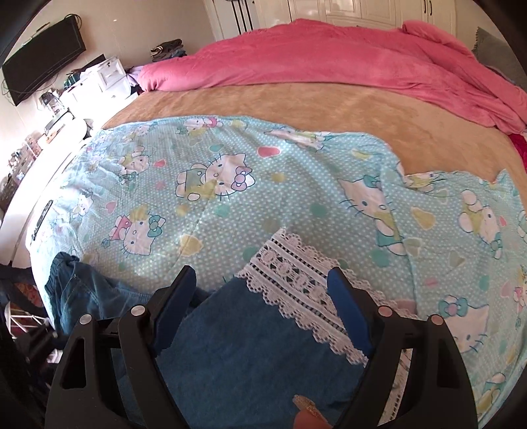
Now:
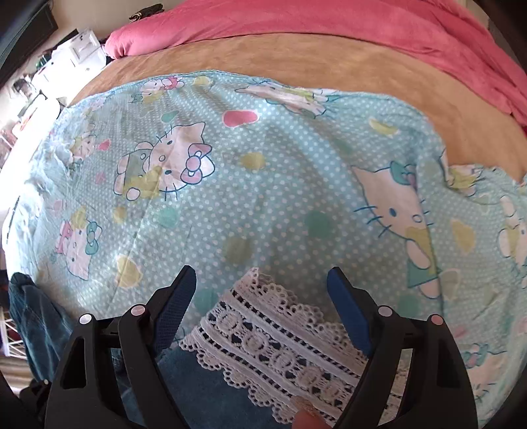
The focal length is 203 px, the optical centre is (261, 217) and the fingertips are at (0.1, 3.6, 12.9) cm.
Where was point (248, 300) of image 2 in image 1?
[280, 242]
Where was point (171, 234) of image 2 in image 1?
[226, 219]
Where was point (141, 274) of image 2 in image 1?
[201, 245]
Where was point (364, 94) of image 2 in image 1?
[349, 133]
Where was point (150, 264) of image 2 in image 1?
[210, 238]
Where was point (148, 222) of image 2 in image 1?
[207, 213]
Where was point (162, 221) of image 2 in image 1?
[219, 212]
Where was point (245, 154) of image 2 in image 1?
[274, 174]
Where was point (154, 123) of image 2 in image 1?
[204, 151]
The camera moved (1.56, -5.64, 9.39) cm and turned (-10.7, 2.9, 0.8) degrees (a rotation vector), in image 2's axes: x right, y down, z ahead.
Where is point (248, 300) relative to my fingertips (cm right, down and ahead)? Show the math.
In image 1: (280, 242)
Lens distortion: small
Corrected for the turn = (280, 242) rotated by (10.7, -2.9, -0.8) degrees = (270, 204)
Parallax in y = 204 - 300 = -96 px
Pixels from centre = 204 - 217 = -13 px
Depth = (focal length · move down - pixels from centre · move ahead) / parallax = (203 · (-5.64) - (-13) · 9.39) / (-96) = (-1144.92 - (-122.07)) / (-96) = -1022.85 / (-96) = 10.7 cm
Right of the camera ≈ -0.7 cm
Down from the camera ≈ 4.6 cm
Offset = (right, down, depth) - fingertips = (-0.7, 4.6, 10.7) - (0.1, 3.6, 12.9) = (-0.8, 1.0, -2.2) cm
Between the fingers? yes
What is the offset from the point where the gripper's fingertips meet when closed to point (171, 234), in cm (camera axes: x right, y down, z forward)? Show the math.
In image 1: (226, 219)
Lens distortion: small
Corrected for the turn = (226, 219) rotated by (10.7, -2.9, -0.8) degrees = (214, 181)
Parallax in y = 181 - 234 = -53 px
Pixels from centre = 181 - 217 = -36 px
Depth = (focal length · move down - pixels from centre · move ahead) / parallax = (203 · (-5.64) - (-36) · 9.39) / (-53) = (-1144.92 - (-338.04)) / (-53) = -806.88 / (-53) = 15.2 cm
Right of the camera ≈ -7.2 cm
Down from the camera ≈ 1.4 cm
Offset = (right, down, depth) - fingertips = (-7.2, 1.4, 15.2) - (0.1, 3.6, 12.9) = (-7.3, -2.2, 2.3) cm
Between the fingers? no
